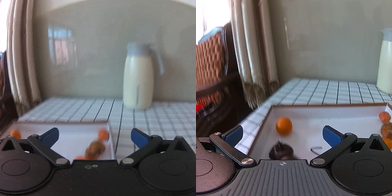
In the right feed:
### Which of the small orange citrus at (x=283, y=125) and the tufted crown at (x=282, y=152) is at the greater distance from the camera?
I think the small orange citrus.

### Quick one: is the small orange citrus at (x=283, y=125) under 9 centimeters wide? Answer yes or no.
Yes.

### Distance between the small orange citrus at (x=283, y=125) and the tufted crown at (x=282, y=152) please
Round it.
About 7 centimeters apart.

